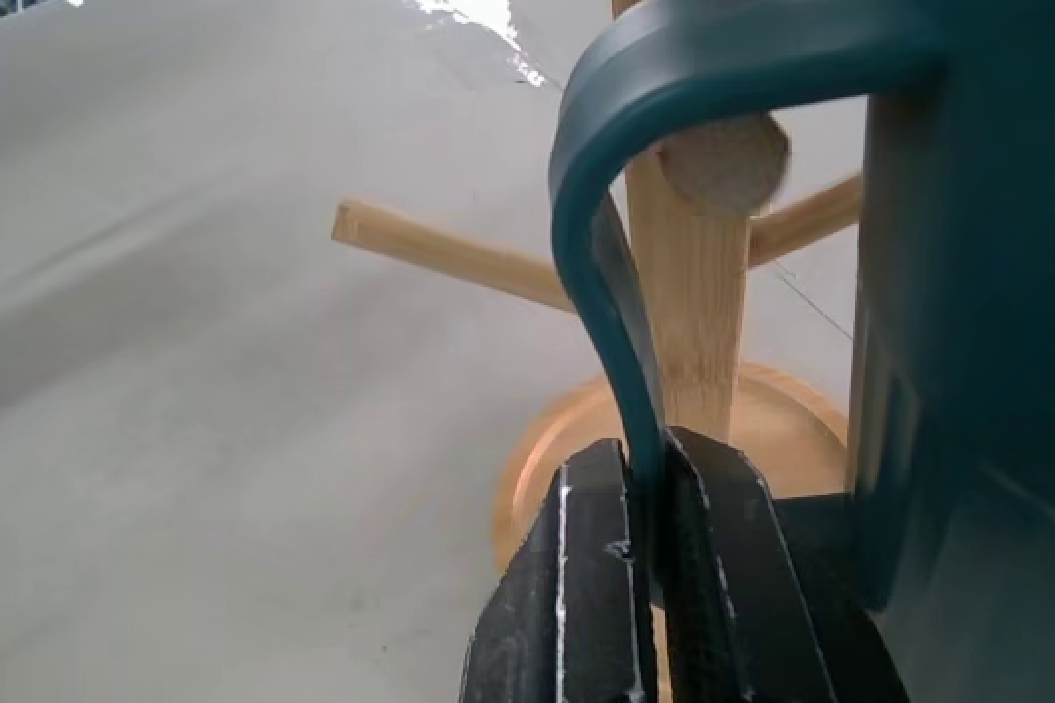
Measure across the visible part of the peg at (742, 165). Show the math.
True size ≈ 1.3 cm
Edges: (668, 181), (788, 156)
Apparent size = √((788 - 668)² + (181 - 156)²) = 123 px
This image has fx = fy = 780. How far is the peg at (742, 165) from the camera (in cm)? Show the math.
Distance from the camera = focal length · true size / apparent size = 780 · 1.3 / 123 = 8.2 cm
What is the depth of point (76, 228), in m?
0.370
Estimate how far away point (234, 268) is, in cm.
34.1
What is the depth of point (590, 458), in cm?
8.4
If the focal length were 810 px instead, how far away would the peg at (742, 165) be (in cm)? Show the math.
Distance from the camera = focal length · true size / apparent size = 810 · 1.3 / 123 = 8.6 cm
